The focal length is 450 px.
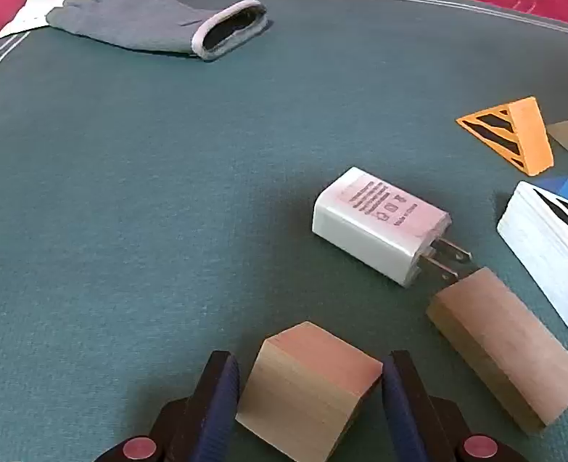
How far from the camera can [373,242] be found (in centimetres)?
15.4

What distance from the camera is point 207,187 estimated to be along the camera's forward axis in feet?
0.641

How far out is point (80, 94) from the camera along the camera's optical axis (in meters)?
0.256

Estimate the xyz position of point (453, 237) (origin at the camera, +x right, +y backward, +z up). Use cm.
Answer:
(7.2, -18.0, -0.2)

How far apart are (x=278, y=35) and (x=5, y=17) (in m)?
0.362

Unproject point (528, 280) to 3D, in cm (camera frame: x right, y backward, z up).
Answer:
(10.0, -16.4, -2.0)

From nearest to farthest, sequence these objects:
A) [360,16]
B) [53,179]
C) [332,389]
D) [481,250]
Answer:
[332,389] < [481,250] < [53,179] < [360,16]

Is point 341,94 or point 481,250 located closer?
point 481,250

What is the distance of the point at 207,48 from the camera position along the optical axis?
28.1 centimetres

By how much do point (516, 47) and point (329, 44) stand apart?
19.2 centimetres

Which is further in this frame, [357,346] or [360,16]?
[360,16]

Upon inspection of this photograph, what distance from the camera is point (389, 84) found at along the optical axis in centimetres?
27.4

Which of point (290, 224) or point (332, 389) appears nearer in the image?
point (332, 389)

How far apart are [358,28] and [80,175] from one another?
256mm

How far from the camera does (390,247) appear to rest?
0.494ft

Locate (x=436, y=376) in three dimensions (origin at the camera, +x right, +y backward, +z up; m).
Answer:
(0.050, -0.135, -0.048)

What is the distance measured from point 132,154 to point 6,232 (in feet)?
0.240

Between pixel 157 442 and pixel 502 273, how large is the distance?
147 mm

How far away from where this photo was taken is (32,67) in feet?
0.948

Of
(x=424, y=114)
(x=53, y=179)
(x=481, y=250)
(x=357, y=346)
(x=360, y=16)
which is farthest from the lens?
(x=360, y=16)

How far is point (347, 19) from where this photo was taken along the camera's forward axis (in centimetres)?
35.7

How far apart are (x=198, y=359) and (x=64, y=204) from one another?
0.334ft

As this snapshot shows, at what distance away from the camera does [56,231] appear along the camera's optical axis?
17.5cm
